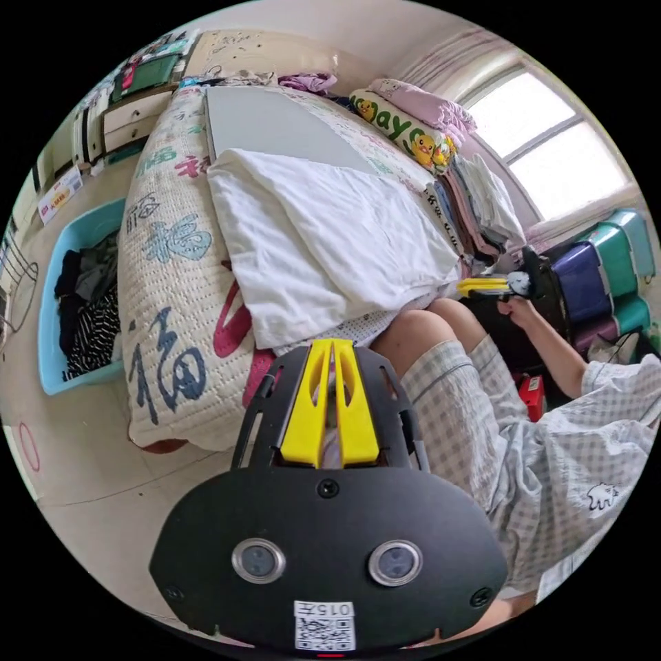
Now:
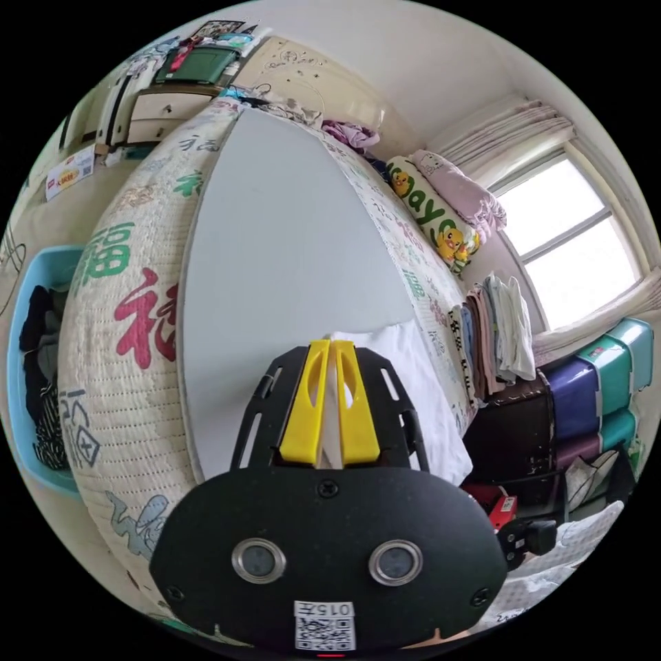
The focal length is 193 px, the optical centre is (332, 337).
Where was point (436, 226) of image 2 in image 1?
[407, 137]
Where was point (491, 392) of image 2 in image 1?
[480, 249]
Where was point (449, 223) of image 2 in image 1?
[417, 131]
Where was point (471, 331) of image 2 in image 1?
[447, 200]
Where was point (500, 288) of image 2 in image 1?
[466, 163]
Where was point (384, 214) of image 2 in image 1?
[348, 129]
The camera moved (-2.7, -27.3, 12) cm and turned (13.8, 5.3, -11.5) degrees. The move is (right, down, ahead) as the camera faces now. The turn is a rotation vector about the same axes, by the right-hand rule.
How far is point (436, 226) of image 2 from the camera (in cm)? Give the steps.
Same point in image 1: (407, 137)
Lens distortion: too large to triangulate
Depth by eye: about 102.7 cm
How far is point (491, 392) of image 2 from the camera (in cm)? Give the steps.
Same point in image 1: (480, 249)
Lens distortion: too large to triangulate
Depth by eye: about 53.8 cm
